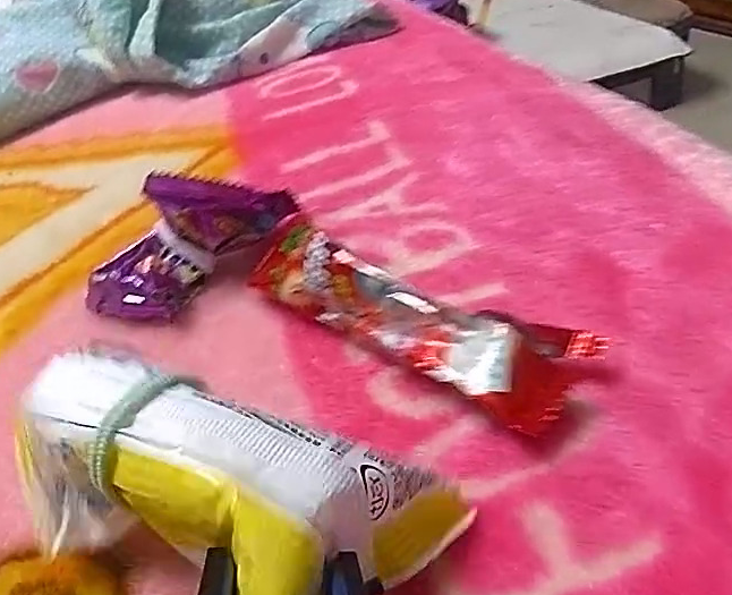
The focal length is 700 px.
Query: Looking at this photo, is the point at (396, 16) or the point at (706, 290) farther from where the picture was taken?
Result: The point at (396, 16).
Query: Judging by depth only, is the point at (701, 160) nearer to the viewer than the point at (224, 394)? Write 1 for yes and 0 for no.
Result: 0
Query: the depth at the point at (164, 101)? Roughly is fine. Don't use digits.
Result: Forty-one centimetres.
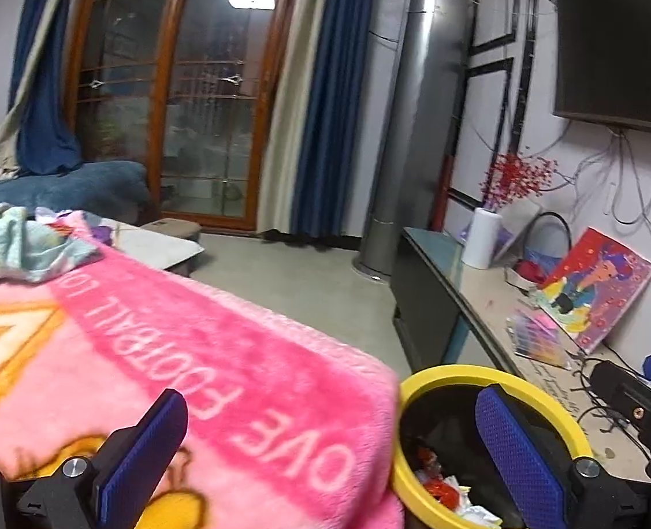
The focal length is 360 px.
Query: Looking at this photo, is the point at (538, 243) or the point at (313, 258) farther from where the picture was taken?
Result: The point at (313, 258).
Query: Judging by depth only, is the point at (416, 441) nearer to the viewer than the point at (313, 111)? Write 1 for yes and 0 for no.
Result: 1
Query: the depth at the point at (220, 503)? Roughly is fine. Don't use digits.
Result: Eighteen centimetres.
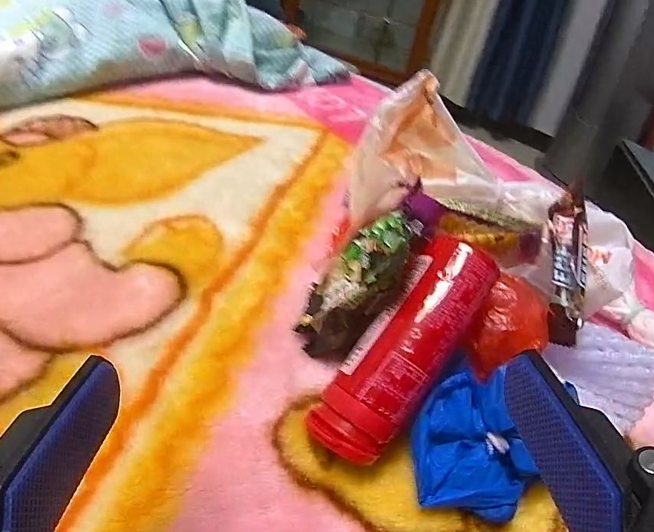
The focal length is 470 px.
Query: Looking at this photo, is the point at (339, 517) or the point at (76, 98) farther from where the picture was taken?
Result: The point at (76, 98).
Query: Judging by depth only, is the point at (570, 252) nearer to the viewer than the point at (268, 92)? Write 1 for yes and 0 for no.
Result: 1
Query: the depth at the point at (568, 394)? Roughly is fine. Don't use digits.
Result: Nine centimetres.
